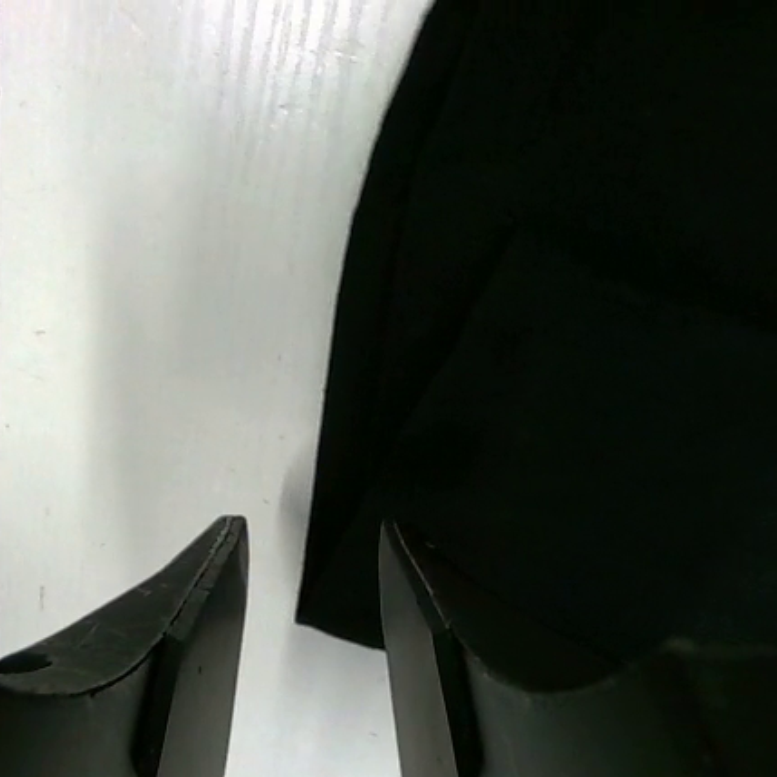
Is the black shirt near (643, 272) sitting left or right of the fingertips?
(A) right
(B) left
(A) right
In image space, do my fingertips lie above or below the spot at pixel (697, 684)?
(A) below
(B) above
(B) above
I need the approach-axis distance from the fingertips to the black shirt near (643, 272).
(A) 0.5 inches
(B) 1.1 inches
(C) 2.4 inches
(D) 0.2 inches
(B) 1.1 inches
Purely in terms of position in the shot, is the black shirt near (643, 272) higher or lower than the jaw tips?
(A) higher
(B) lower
(A) higher
